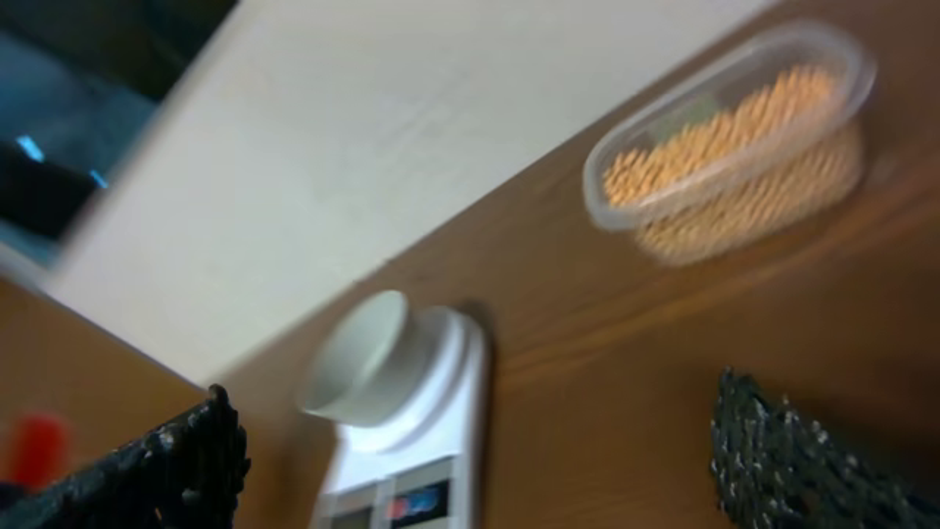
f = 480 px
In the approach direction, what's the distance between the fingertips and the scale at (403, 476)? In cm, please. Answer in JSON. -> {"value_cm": 17.1}
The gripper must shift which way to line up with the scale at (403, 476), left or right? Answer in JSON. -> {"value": "left"}
